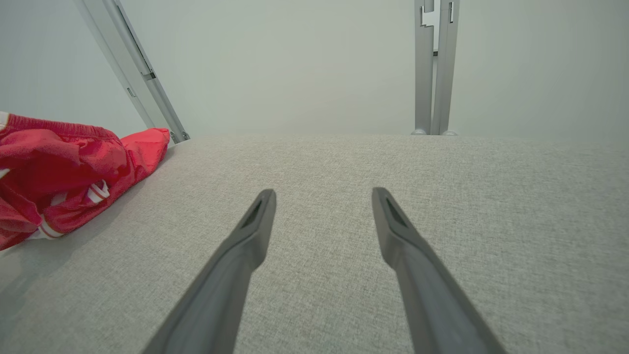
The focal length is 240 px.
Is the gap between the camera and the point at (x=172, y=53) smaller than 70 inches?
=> Yep
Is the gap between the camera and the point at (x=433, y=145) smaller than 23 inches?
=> Yep
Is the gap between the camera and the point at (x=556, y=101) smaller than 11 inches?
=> Nope
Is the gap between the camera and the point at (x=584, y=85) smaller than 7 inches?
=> Nope
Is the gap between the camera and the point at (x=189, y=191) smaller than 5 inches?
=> Nope
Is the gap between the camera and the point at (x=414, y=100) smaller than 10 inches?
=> Nope
